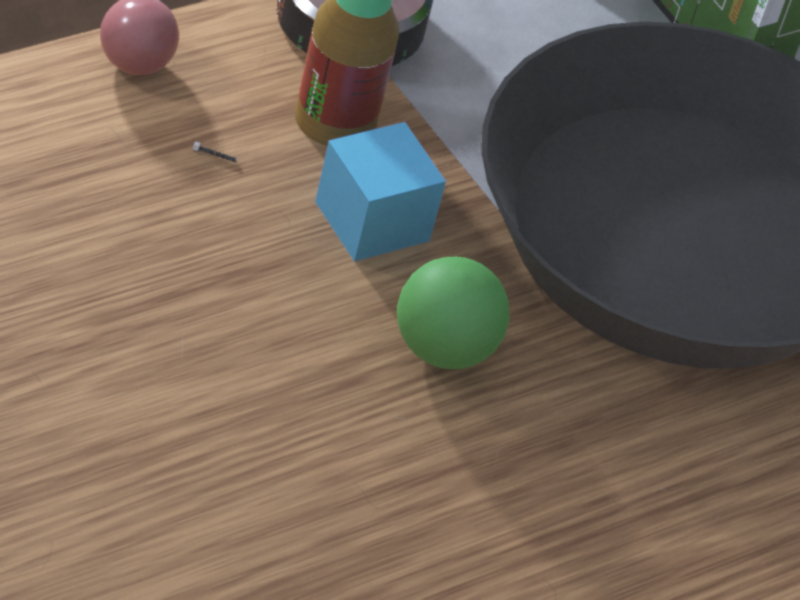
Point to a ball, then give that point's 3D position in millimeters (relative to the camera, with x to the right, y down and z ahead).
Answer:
(139,36), at (-139, -140, 1551)

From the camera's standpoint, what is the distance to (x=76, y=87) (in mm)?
1567

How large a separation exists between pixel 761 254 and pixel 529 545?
252 mm

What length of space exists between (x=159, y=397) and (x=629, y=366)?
248mm

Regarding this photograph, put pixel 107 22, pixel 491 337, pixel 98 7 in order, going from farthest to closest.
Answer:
pixel 98 7 → pixel 107 22 → pixel 491 337

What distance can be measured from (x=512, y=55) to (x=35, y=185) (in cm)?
29.8

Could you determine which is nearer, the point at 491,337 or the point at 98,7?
the point at 491,337

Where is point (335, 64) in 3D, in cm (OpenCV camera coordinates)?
(-3.4, -12.4, 153.0)

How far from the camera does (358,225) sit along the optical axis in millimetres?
1502

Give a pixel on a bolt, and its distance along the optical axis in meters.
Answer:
[213, 152], 1.548 meters

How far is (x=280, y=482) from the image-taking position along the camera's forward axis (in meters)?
1.41

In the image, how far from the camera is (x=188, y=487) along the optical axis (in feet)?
4.58

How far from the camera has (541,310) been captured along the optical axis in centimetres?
151.8

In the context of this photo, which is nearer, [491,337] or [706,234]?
[491,337]

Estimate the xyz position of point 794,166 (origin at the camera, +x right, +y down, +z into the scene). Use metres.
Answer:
(0.220, -0.074, 1.622)

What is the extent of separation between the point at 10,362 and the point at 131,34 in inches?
8.51

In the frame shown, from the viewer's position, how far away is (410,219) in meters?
1.51

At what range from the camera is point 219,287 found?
1488mm

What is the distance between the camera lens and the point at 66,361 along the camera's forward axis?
143.6cm
